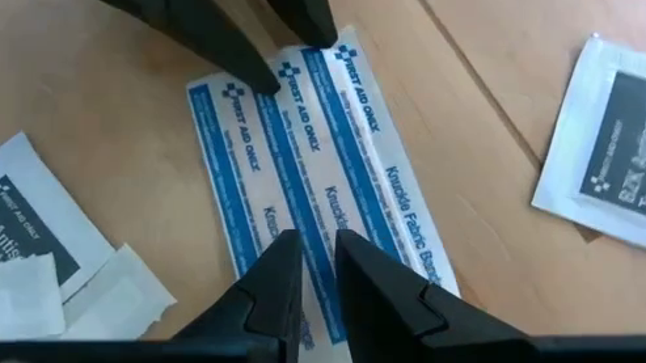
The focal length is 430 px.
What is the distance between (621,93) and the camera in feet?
0.41

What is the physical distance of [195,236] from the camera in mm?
117

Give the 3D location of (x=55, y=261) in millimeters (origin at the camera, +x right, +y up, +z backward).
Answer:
(-76, -23, -114)

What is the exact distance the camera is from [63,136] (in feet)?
0.40

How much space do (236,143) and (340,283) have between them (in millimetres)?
50

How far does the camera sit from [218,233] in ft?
0.39

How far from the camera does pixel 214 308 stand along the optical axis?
0.07 meters

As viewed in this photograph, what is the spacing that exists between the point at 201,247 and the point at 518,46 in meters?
0.11

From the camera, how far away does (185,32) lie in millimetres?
97

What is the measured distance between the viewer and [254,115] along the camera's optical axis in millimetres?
123

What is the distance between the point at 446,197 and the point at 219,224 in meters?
0.06

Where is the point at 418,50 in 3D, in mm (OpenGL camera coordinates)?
(27, 38, -126)

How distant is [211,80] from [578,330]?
0.396ft

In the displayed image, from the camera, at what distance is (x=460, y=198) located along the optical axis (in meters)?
0.12

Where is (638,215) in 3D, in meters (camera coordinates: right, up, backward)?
(0.083, -0.009, -0.119)

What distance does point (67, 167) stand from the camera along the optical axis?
0.392ft

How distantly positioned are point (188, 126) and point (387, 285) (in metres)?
0.08

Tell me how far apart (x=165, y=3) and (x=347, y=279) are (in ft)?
0.24
